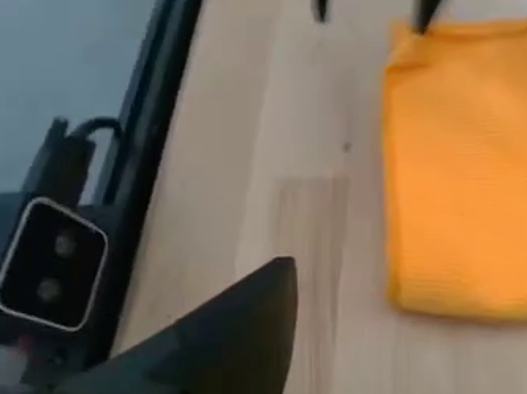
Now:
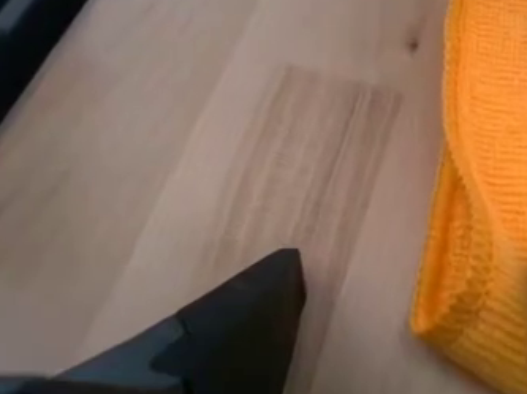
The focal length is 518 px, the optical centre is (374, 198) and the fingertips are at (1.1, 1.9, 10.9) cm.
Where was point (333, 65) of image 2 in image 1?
[307, 171]
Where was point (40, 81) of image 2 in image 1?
[151, 225]
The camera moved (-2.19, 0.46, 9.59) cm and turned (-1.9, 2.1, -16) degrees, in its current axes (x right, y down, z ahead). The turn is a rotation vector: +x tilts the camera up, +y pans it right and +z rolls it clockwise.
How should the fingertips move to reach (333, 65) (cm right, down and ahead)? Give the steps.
Match in image 1: (307, 171)
Lens distortion: small
Corrected for the turn = (307, 171) rotated by (1.9, -2.1, 16) degrees = (300, 134)
Disparity in y = 134 − 65 = 69 px
Pixels from centre = 134 − 198 = -64 px
Depth = (focal length × move down − pixels from centre × move ahead) / disparity = (518 × 0.46 − (-64) × 9.59) / 69 = (238.28 − (-613.76)) / 69 = 852.04 / 69 = 12.3 cm
Right of the camera = (x − centre x) × depth / focal length = (333 − 374) × 12.3 / 518 = -1.0 cm
Down from the camera = (y − centre y) × depth / focal length = (65 − 198) × 12.3 / 518 = -3.2 cm
From the fingertips = (right, down, depth) − fingertips = (-1.0, -3.2, 12.3) − (1.1, 1.9, 10.9) = (-2.1, -5.1, 1.4) cm
Is that point where the fingertips would close? no
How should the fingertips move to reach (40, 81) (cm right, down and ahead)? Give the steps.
Match in image 1: (151, 225)
Lens distortion: small
Corrected for the turn = (151, 225) rotated by (1.9, -2.1, 16) degrees = (132, 142)
Disparity in x = 132 − 40 = 92 px
Pixels from centre = 132 − 374 = -242 px
Depth = (focal length × move right − pixels from centre × move ahead) / disparity = (518 × (-2.19) − (-242) × 9.59) / 92 = (-1134.42 − (-2320.78)) / 92 = 1186.36 / 92 = 12.9 cm
Right of the camera = (x − centre x) × depth / focal length = (40 − 374) × 12.9 / 518 = -8.3 cm
Down from the camera = (y − centre y) × depth / focal length = (81 − 198) × 12.9 / 518 = -2.9 cm
From the fingertips = (right, down, depth) − fingertips = (-8.3, -2.9, 12.9) − (1.1, 1.9, 10.9) = (-9.4, -4.8, 2.0) cm
Is that point where the fingertips would close? no
